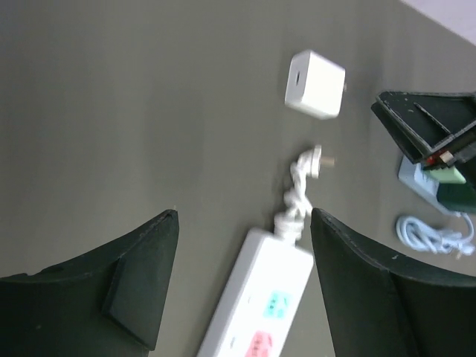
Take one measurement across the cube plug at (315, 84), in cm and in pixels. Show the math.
Actual size ≈ 6.4 cm
Opposite edges: (287, 79), (343, 89)
Size in the image = √((343 - 287)² + (89 - 79)²) = 57 px
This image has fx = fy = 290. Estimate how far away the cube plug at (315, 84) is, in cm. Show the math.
Depth = focal length × actual size / size in the image = 290 × 6.4 / 57 = 32.6 cm
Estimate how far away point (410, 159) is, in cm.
33.7
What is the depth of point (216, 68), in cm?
27.6
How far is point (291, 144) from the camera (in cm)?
33.1
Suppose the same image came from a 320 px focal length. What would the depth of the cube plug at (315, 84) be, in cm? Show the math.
Depth = focal length × actual size / size in the image = 320 × 6.4 / 57 = 35.9 cm
